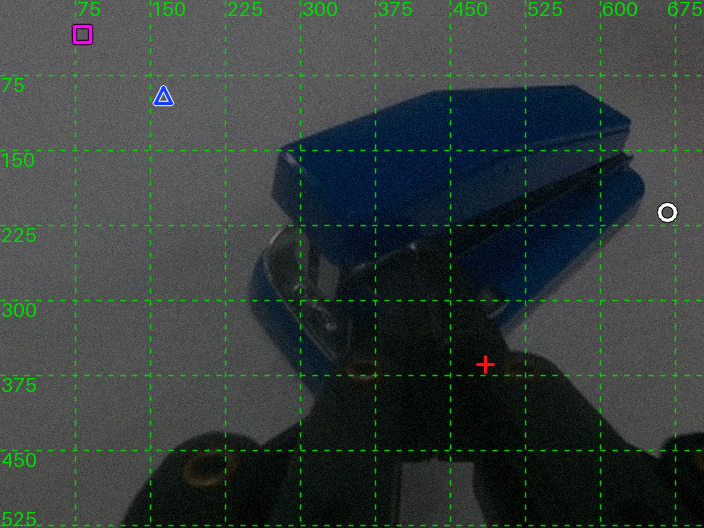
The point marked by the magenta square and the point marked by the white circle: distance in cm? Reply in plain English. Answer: The distance separating the point marked by the magenta square and the point marked by the white circle is roughly 24.9 cm.
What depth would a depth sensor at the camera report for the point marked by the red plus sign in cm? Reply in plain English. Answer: The range from the camera to the point marked by the red plus sign is 7.1 cm.
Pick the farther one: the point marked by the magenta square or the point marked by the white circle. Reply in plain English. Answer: Of the pair the point marked by the magenta square and the point marked by the white circle, the one farther out is the point marked by the magenta square.
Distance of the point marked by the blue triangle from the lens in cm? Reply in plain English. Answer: Measured from the camera, the point marked by the blue triangle is 18.8 cm away.
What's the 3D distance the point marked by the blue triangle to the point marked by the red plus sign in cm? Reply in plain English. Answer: The segment joining the point marked by the blue triangle and the point marked by the red plus sign has a length of 17.0 cm.
